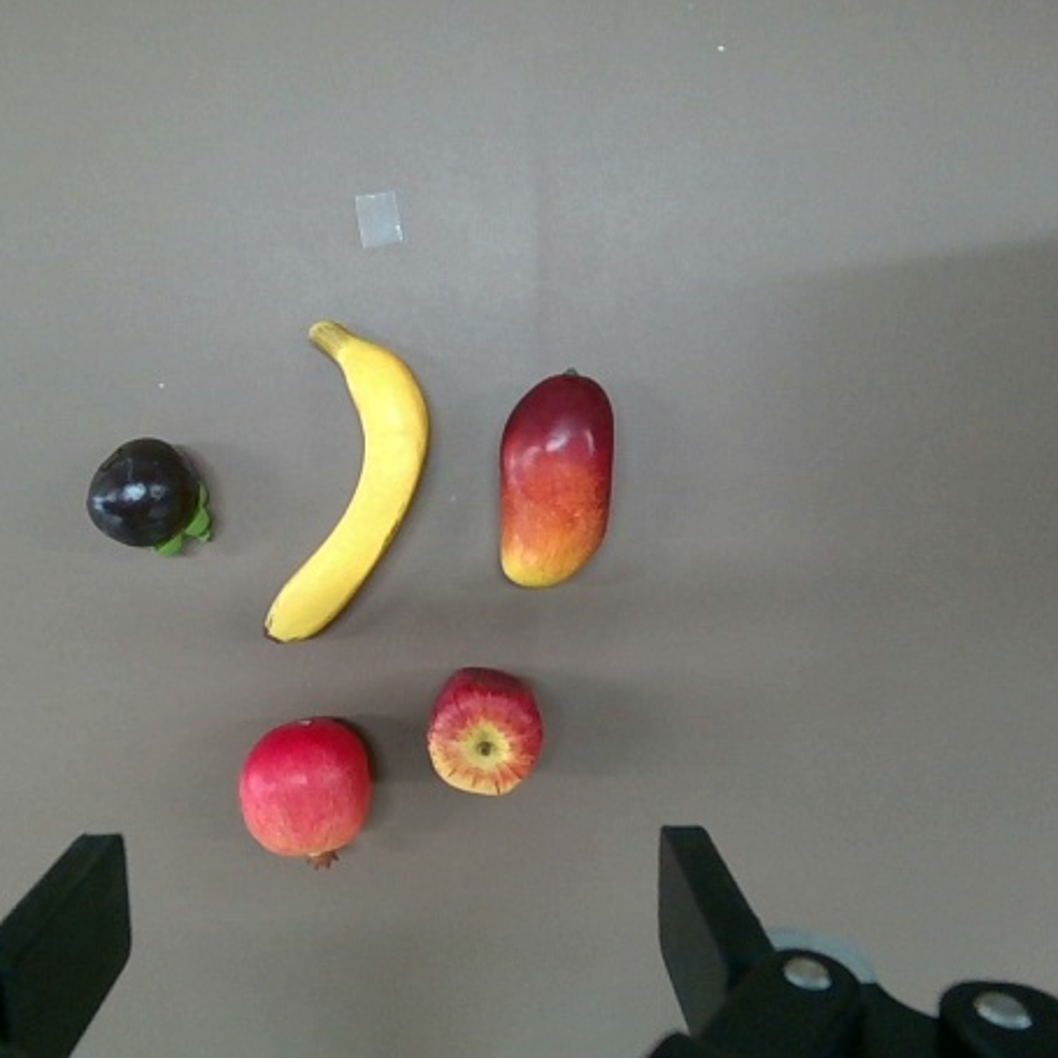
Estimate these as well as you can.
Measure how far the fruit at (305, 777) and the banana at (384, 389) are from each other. 8.8 inches.
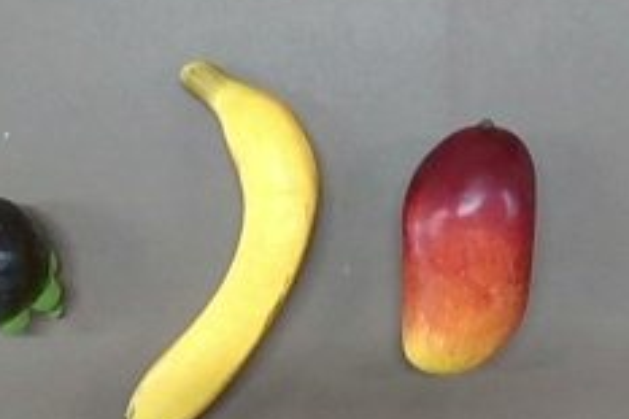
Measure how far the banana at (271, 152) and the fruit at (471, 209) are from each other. 4.0 inches.
